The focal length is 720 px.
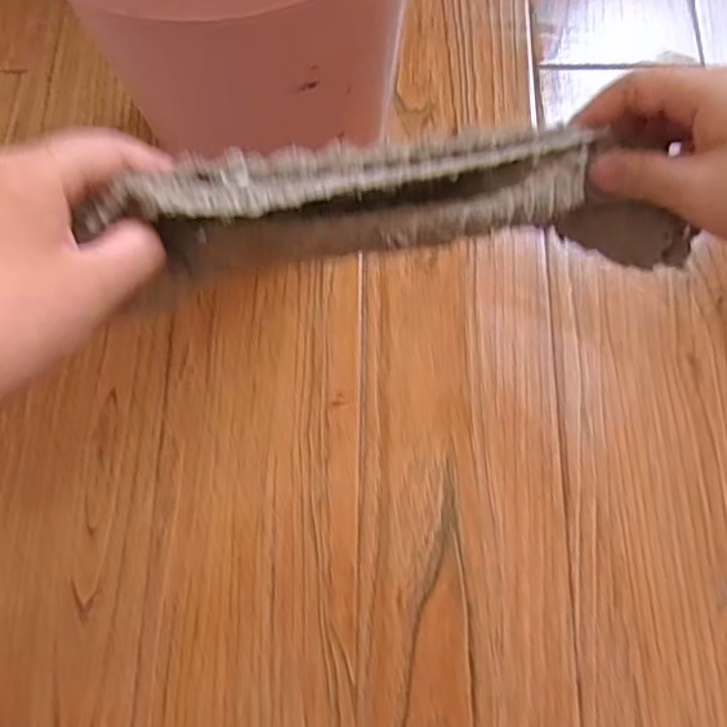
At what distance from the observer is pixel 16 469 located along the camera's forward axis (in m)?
0.545

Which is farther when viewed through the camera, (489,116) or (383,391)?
(489,116)

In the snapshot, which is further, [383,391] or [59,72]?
[59,72]

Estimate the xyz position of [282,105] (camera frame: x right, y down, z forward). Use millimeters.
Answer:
(-50, -161, 448)

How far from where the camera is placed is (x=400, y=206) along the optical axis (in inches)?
12.04

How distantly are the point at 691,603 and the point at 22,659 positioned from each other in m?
0.471

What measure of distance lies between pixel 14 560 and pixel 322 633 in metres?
0.232

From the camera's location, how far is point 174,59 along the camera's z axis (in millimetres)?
422

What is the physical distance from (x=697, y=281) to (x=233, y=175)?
441 millimetres

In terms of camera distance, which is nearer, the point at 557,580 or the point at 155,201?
the point at 155,201

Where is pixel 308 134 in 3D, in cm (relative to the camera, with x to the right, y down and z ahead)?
(-3.6, -15.0, 47.4)

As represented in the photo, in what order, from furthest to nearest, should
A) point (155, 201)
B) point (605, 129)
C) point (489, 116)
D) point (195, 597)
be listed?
point (489, 116), point (195, 597), point (605, 129), point (155, 201)

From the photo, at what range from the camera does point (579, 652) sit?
49.9 cm

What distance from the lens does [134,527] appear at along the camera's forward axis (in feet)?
1.741

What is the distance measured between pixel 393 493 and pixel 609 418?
17.5 cm

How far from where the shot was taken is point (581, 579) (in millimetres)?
515

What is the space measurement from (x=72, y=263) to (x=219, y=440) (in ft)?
1.030

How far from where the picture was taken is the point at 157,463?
54.5 cm

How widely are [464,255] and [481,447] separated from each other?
0.160 metres

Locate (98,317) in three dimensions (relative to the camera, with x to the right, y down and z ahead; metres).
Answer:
(-0.094, -0.016, 0.257)

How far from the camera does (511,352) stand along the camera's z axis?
0.569m

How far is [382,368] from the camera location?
0.566m

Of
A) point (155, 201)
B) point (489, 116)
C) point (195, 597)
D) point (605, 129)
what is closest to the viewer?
point (155, 201)
